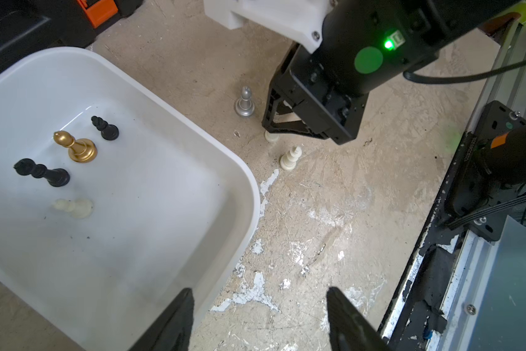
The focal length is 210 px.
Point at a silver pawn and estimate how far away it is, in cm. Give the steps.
Pixel: (244, 103)
Endpoints: (240, 116), (251, 93)
Size in the image = √((251 - 240)² + (116 - 93)²) = 25 px
Real size ≈ 3.1 cm
Distance = focal length · real size / size in the image = 210 · 3.1 / 25 = 26.0 cm
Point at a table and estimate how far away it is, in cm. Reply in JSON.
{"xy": [322, 208], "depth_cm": 25.1}
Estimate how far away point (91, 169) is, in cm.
22.4
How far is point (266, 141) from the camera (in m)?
0.263
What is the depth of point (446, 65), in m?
0.339
